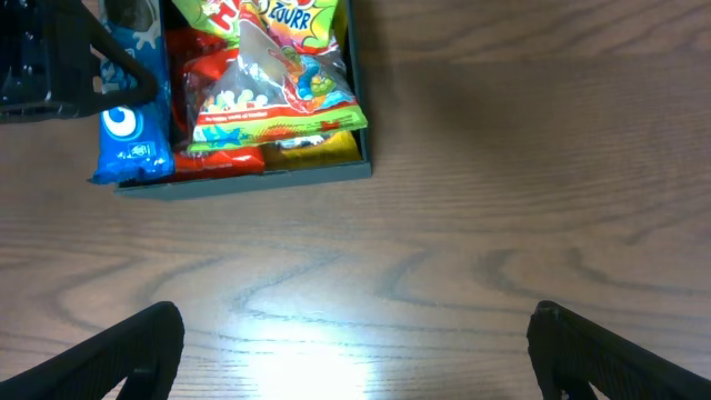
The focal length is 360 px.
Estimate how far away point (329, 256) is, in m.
0.339
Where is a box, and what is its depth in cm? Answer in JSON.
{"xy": [151, 192], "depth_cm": 28.9}
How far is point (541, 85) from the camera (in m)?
0.340
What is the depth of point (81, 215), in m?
0.358
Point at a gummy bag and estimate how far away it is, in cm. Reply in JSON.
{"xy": [280, 98], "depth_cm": 25.5}
